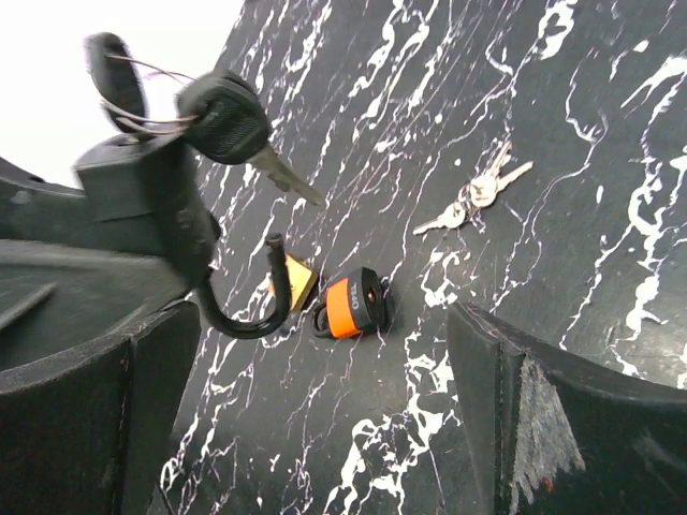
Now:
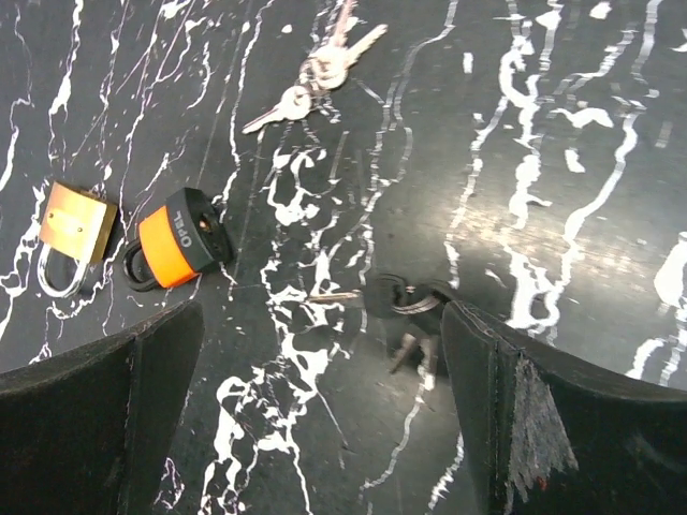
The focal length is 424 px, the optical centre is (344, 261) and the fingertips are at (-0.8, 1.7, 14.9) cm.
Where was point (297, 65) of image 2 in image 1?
[458, 188]
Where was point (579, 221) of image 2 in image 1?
out of view
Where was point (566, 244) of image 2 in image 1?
[681, 363]
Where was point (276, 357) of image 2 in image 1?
[402, 411]
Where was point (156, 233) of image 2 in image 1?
[337, 295]
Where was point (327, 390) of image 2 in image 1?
[437, 449]
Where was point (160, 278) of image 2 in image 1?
[333, 329]
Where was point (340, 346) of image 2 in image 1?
[454, 413]
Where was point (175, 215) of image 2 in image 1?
[352, 284]
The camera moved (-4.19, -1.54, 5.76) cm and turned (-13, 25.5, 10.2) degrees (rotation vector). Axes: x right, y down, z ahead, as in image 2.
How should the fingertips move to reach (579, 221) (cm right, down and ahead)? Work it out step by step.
In image 1: out of view, so can't triangulate
Estimated depth ≈ 19.0 cm
Right of the camera = (x - centre x) * depth / focal length = (579 - 344) * 19.0 / 424 = 10.5 cm
Down from the camera = (y - centre y) * depth / focal length = (221 - 261) * 19.0 / 424 = -1.8 cm
Offset = (right, down, depth) - fingertips = (10.5, -1.8, 19.0) - (-0.8, 1.7, 14.9) = (11.3, -3.5, 4.1) cm
Would the fingertips close on that exact spot? no
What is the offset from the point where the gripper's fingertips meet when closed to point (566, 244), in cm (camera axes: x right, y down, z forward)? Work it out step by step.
In image 1: (681, 363)
Lens distortion: small
Corrected for the turn = (681, 363) rotated by (13, -25.5, -10.2) degrees = (442, 220)
Parallax in x = 442 - 566 = -124 px
Pixels from centre = 442 - 344 = 98 px
Depth = (focal length * move right - pixels from centre * move ahead) / parallax = (424 * (-4.19) - 98 * 5.76) / (-124) = (-1776.56 - 564.48) / (-124) = -2341.04 / (-124) = 18.9 cm
Right of the camera = (x - centre x) * depth / focal length = (566 - 344) * 18.9 / 424 = 9.9 cm
Down from the camera = (y - centre y) * depth / focal length = (244 - 261) * 18.9 / 424 = -0.8 cm
Offset = (right, down, depth) - fingertips = (9.9, -0.8, 18.9) - (-0.8, 1.7, 14.9) = (10.7, -2.5, 4.0) cm
Would the fingertips close on that exact spot? no
